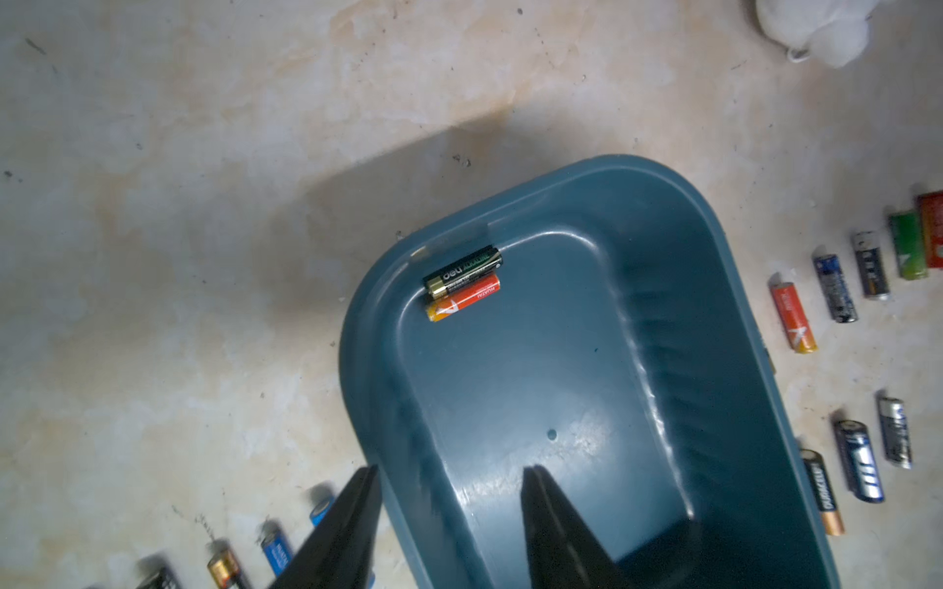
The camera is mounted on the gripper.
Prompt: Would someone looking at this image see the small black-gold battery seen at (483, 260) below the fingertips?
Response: No.

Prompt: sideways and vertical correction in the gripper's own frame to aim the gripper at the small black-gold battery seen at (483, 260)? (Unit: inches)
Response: To center the small black-gold battery seen at (483, 260) on the tool axis, the gripper moves 0.5 inches right and 0.9 inches up.

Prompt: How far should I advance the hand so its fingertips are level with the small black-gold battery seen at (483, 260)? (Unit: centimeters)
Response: For the fingertips to be even with the small black-gold battery seen at (483, 260), the arm must advance 10.5 centimeters.

